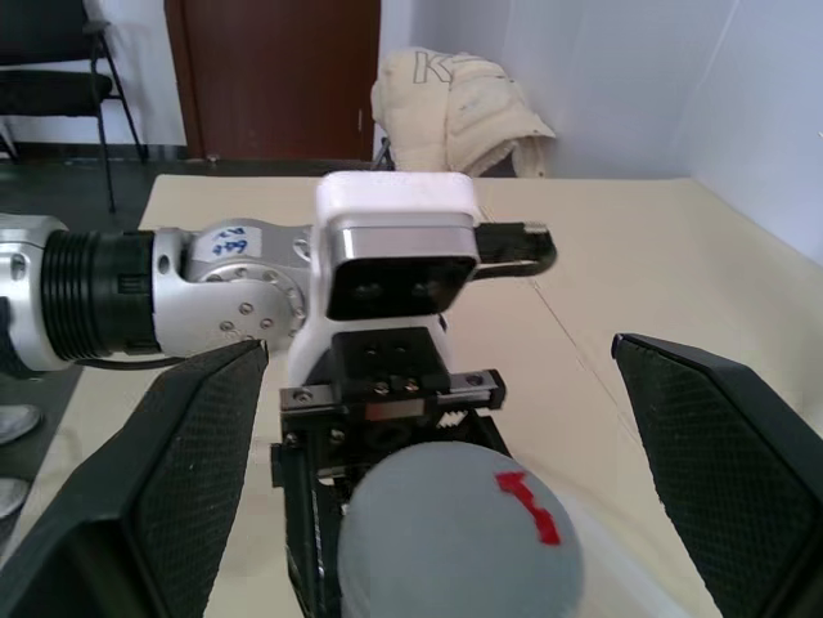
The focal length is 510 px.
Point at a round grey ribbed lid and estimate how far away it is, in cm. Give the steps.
Position in the image: (435, 541)
Edge pixels: (341, 530), (574, 530)
Size in pixels = 574 − 341 = 233 px
Actual size ≈ 4.4 cm
Depth = focal length × actual size ÷ size in pixels = 510 × 4.4 ÷ 233 = 9.6 cm
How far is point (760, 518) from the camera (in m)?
0.063
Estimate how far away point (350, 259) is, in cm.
12.6
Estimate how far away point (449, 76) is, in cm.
120.3
